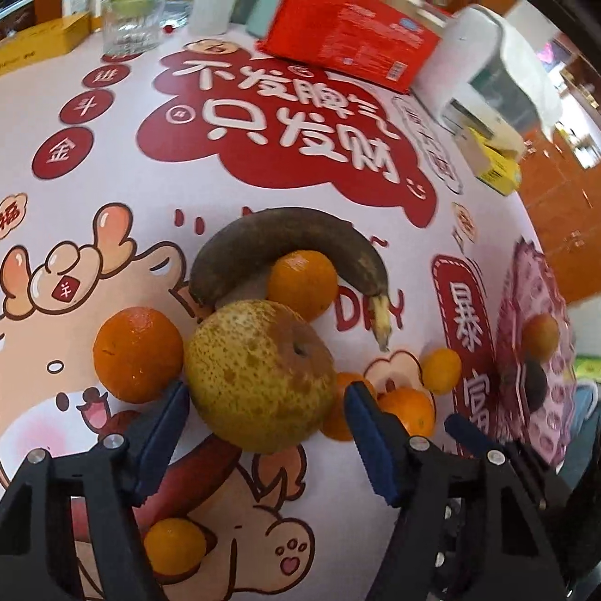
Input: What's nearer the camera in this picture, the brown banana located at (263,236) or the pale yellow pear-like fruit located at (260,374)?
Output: The pale yellow pear-like fruit.
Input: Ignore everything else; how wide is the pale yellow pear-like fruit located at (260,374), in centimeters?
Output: 5.9 centimeters.
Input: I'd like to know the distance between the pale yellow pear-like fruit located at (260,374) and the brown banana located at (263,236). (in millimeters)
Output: 82 millimeters.
